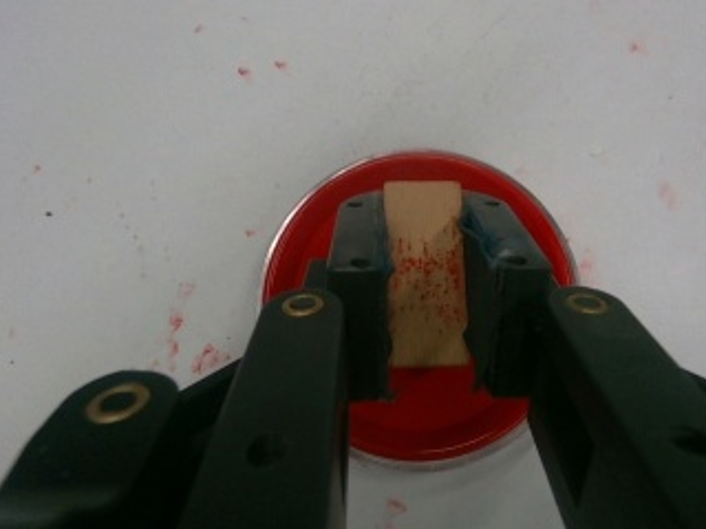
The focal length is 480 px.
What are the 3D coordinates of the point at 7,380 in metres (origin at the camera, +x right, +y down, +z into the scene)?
(-0.097, 0.033, 0.144)

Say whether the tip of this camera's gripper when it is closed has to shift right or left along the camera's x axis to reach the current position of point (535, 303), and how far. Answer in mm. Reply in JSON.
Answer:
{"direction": "right", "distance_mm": 17}

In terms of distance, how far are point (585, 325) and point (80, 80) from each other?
0.558 ft

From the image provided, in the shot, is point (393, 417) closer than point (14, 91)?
Yes

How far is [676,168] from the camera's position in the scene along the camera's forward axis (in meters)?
0.127

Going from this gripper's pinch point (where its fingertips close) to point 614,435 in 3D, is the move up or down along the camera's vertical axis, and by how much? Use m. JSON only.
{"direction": "down", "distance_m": 0.025}

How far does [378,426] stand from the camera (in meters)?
0.111

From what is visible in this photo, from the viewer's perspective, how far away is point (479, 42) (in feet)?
0.476

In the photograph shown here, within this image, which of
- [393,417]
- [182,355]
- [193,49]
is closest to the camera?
[393,417]

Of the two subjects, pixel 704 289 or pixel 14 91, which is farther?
pixel 14 91

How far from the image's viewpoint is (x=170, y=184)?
0.150 metres

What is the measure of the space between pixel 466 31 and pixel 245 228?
9.1cm

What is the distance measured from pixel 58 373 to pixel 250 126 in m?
0.090

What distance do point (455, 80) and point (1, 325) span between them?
15.2 cm

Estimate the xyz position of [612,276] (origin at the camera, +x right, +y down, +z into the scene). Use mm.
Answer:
(70, 3, 124)

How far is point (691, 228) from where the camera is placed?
12.3 centimetres

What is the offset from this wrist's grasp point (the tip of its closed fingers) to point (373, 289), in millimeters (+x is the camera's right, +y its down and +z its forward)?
(-11, 9, -25)

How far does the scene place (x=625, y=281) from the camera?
4.83 inches

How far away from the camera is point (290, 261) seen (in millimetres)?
124

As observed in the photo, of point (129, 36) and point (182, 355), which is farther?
point (129, 36)

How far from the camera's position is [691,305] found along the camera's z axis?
11.9 centimetres

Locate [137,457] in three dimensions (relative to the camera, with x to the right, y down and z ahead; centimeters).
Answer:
(-2.4, 2.2, 5.5)

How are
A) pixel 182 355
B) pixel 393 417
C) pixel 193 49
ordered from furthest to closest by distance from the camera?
pixel 193 49, pixel 182 355, pixel 393 417

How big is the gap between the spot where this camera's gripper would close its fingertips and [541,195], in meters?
0.049

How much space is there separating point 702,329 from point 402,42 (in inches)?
4.70

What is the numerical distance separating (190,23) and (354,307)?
5.11 inches

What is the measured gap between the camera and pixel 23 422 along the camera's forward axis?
140 millimetres
